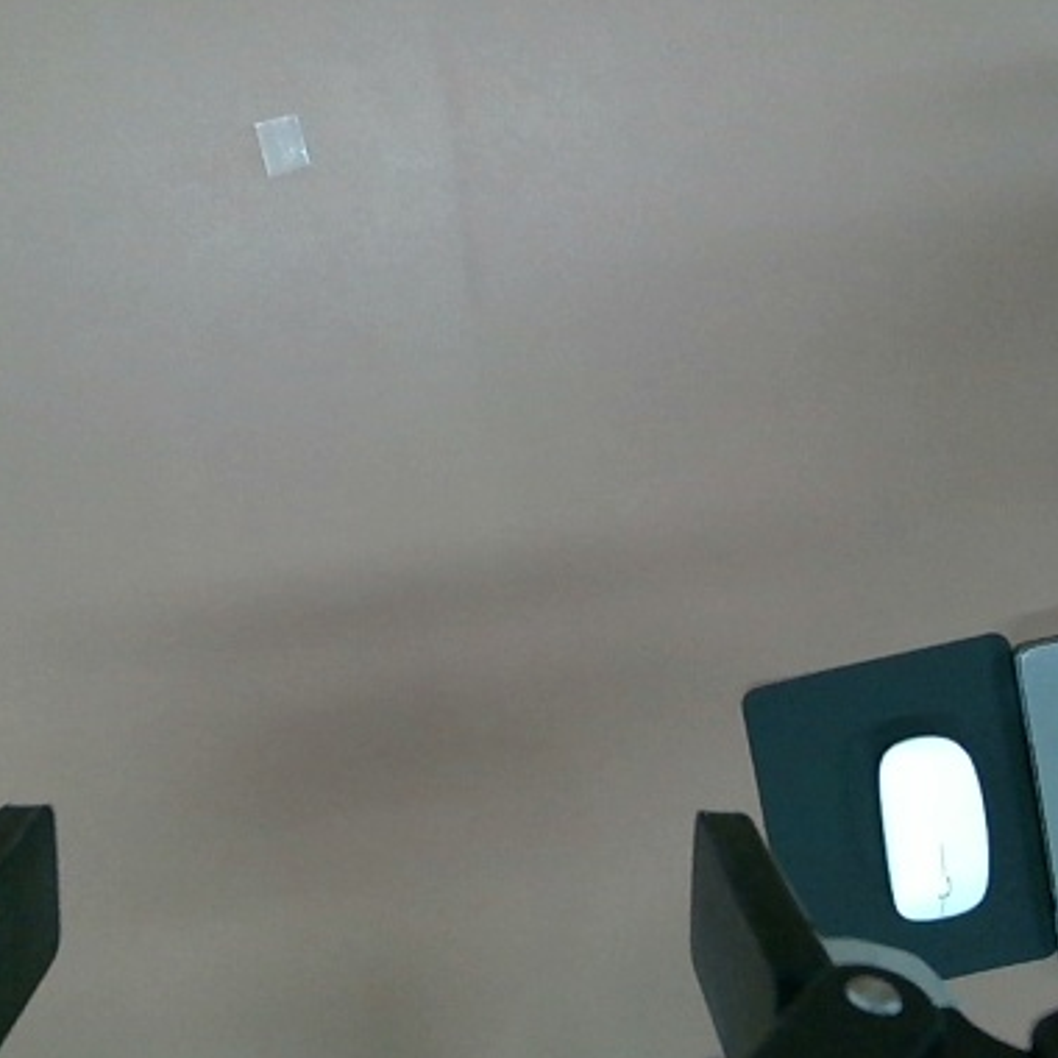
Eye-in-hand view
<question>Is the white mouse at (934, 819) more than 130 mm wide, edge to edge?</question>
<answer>nope</answer>
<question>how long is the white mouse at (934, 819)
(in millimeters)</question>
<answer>112</answer>
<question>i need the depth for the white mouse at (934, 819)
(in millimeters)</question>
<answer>627</answer>
